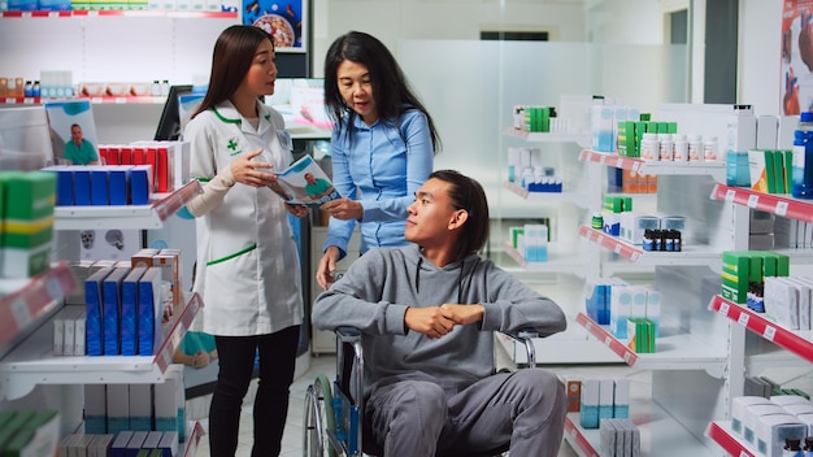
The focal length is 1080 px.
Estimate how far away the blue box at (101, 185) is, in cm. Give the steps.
Edge pixels: (99, 168), (100, 205)
Real size ~ 8.7 cm
Apparent size = sqrt((100 - 99)**2 + (205 - 168)**2) = 37 px
Depth = focal length * real size / apparent size = 1080 * 8.7 / 37 = 253.9 cm
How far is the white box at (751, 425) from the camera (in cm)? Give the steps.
Edge pixels: (744, 438), (779, 406)
Real size ~ 14.6 cm
Apparent size = sqrt((779 - 744)**2 + (438 - 406)**2) = 47 px
Depth = focal length * real size / apparent size = 1080 * 14.6 / 47 = 335.5 cm
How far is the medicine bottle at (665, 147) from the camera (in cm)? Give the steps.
Edge pixels: (665, 133), (665, 160)
Real size ~ 10.6 cm
Apparent size = 160 - 133 = 27 px
Depth = focal length * real size / apparent size = 1080 * 10.6 / 27 = 424.0 cm
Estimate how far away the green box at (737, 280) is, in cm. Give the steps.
Edge pixels: (736, 251), (735, 303)
Real size ~ 16.8 cm
Apparent size = sqrt((736 - 735)**2 + (303 - 251)**2) = 52 px
Depth = focal length * real size / apparent size = 1080 * 16.8 / 52 = 348.9 cm
